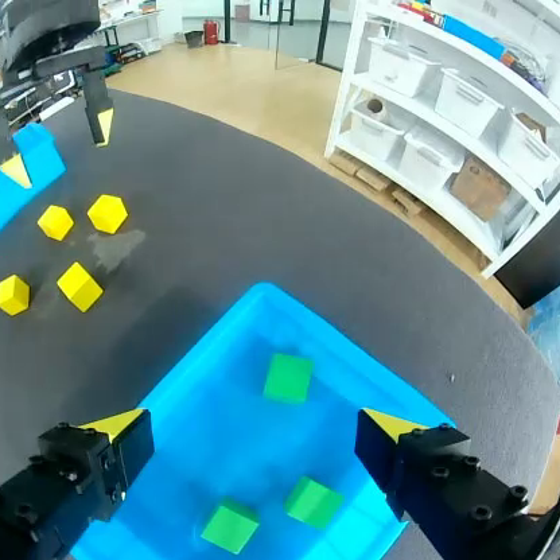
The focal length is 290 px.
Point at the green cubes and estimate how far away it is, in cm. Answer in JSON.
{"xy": [286, 377], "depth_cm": 19.6}
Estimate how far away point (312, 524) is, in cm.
14.9
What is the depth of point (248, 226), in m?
0.286
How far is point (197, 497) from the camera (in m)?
0.182
